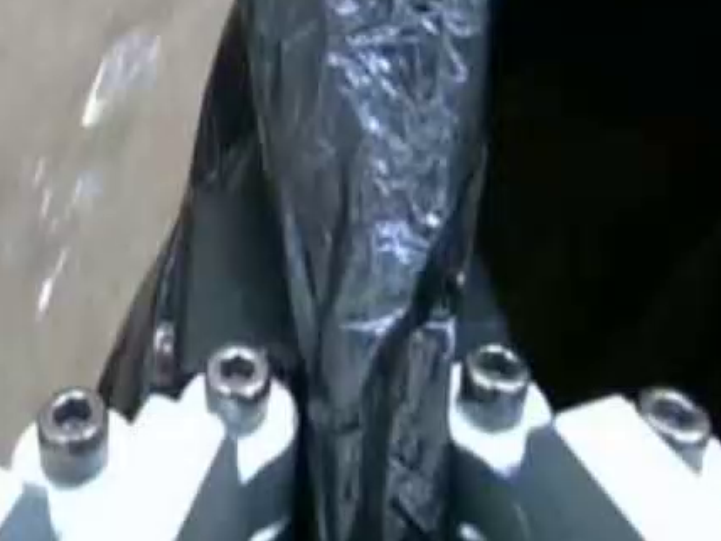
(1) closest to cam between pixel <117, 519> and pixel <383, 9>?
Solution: Pixel <117, 519>
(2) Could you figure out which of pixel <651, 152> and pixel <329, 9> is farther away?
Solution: Pixel <651, 152>
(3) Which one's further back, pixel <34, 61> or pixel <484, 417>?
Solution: Pixel <34, 61>
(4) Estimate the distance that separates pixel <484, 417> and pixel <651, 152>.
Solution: About 15.1 centimeters
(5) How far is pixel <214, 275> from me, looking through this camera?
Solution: About 11.5 centimeters
